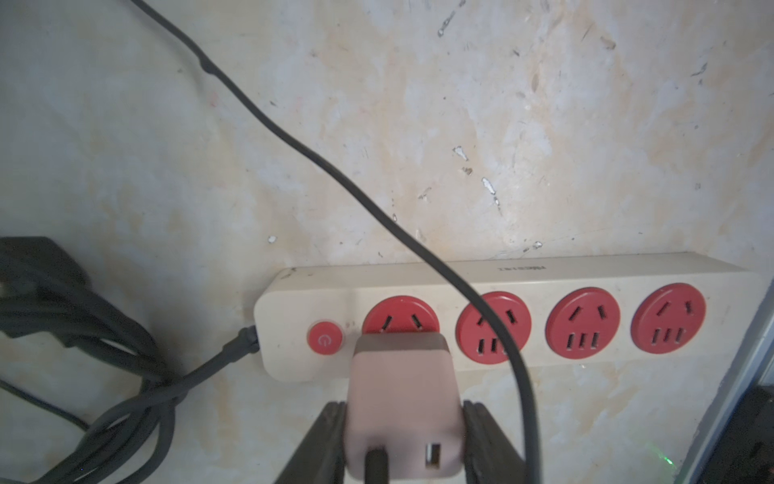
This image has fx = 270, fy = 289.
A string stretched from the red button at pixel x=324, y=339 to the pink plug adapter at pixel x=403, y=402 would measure 5 centimeters.
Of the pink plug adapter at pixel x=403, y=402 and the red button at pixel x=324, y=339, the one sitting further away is the red button.
